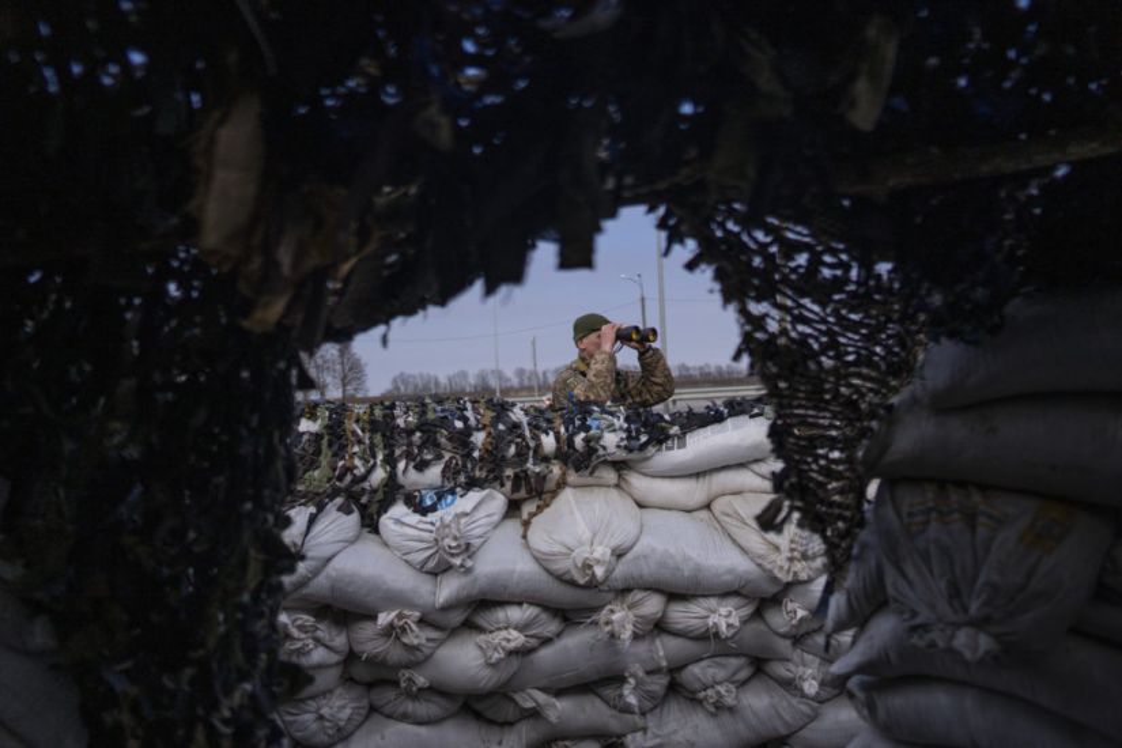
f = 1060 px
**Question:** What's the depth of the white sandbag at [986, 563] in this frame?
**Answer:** 221.9 cm

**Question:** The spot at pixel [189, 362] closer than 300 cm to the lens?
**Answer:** Yes

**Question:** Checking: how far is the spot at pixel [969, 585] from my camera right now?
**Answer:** 221.7 cm

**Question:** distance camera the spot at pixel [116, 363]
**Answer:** 201.5 cm

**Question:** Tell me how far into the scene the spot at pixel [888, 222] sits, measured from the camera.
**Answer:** 208.2 cm

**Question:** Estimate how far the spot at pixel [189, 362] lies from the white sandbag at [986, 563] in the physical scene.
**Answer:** 167.1 cm

